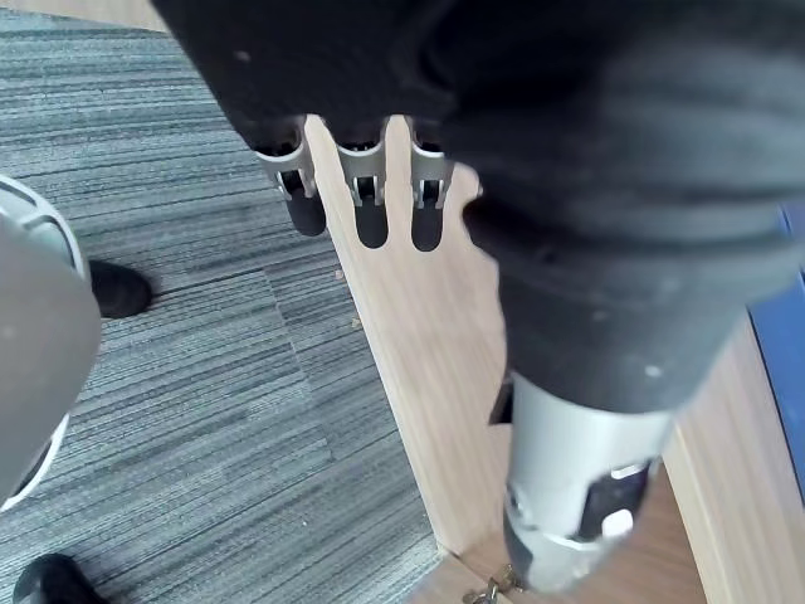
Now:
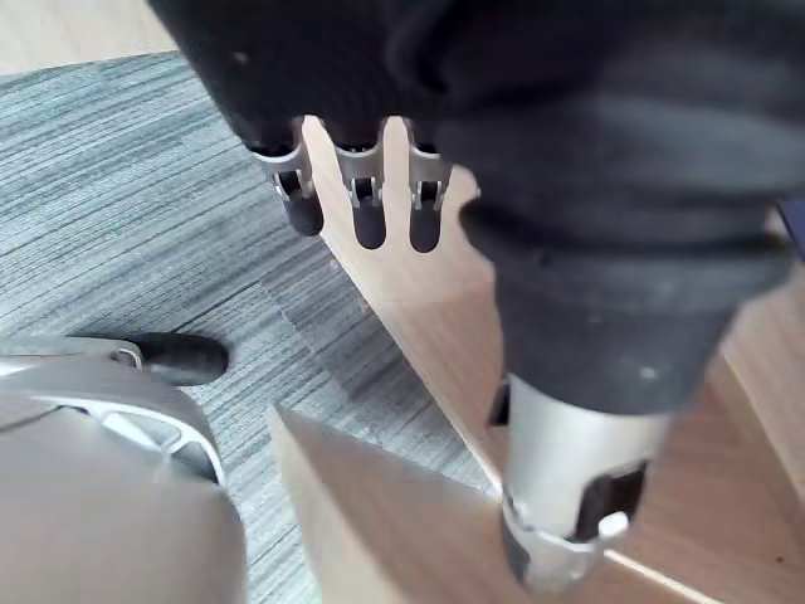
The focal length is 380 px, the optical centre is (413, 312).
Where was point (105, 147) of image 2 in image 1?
[163, 111]
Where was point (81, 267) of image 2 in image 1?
[101, 208]
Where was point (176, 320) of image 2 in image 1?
[174, 282]
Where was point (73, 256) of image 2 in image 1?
[98, 196]
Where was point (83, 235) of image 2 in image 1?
[114, 180]
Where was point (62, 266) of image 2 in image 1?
[84, 201]
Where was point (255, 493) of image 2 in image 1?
[193, 476]
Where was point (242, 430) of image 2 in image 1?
[201, 407]
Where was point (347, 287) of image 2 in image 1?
[345, 299]
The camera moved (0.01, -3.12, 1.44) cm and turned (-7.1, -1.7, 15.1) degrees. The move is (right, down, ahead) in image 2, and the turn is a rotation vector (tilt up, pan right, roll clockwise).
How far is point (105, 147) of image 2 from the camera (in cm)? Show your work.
Same point in image 1: (163, 111)
Lens distortion: small
Corrected for the turn = (163, 111) rotated by (7.1, 1.7, -15.1) degrees = (112, 129)
Disparity in y = 129 - 147 = -18 px
Pixels from centre = 129 - 312 = -183 px
Depth = (focal length · move down - pixels from centre · move ahead) / disparity = (380 · (-3.12) - (-183) · 1.44) / (-18) = (-1185.6 - (-263.52)) / (-18) = -922.08 / (-18) = 51.2 cm
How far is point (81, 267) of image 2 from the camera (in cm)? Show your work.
Same point in image 1: (101, 208)
Lens distortion: small
Corrected for the turn = (101, 208) rotated by (7.1, 1.7, -15.1) degrees = (89, 245)
Disparity in y = 245 - 267 = -22 px
Pixels from centre = 245 - 312 = -67 px
Depth = (focal length · move down - pixels from centre · move ahead) / disparity = (380 · (-3.12) - (-67) · 1.44) / (-22) = (-1185.6 - (-96.48)) / (-22) = -1089.12 / (-22) = 49.5 cm
